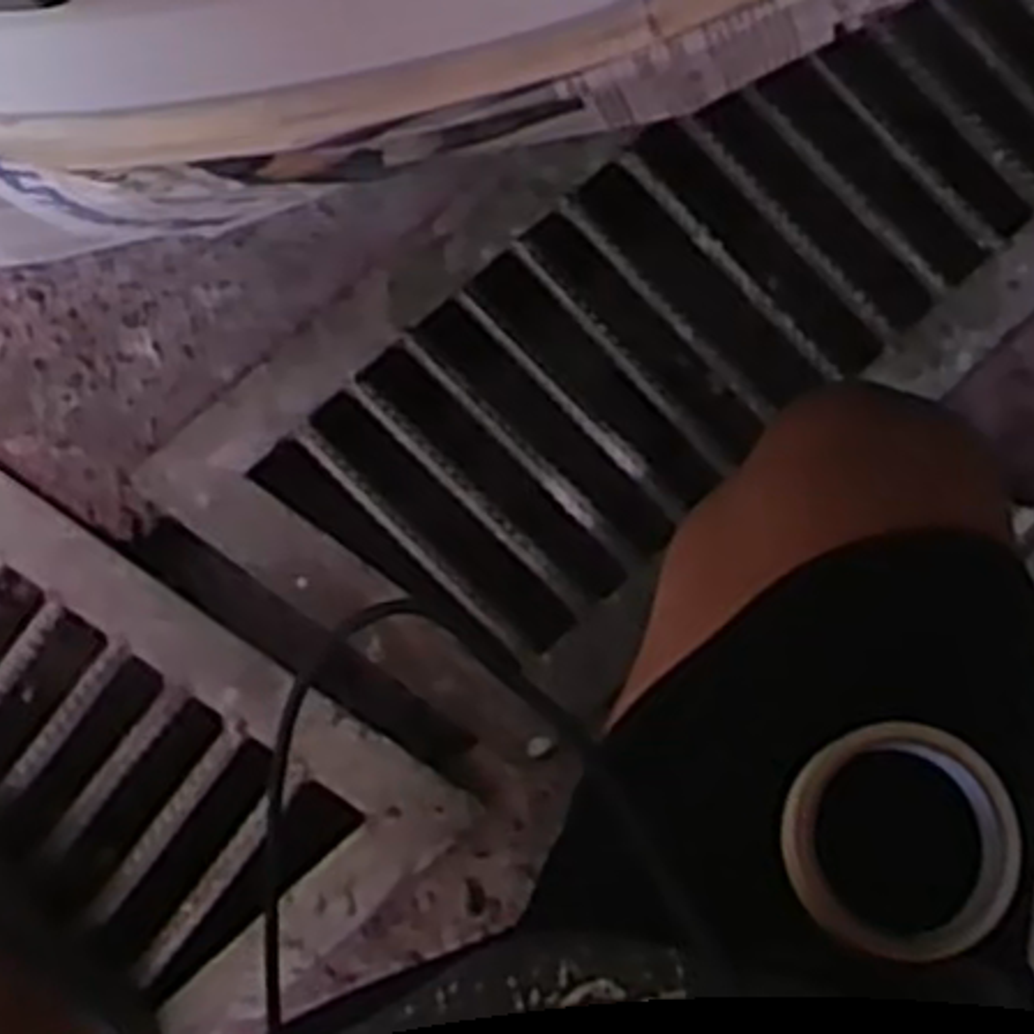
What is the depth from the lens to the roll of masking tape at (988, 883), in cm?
61.4
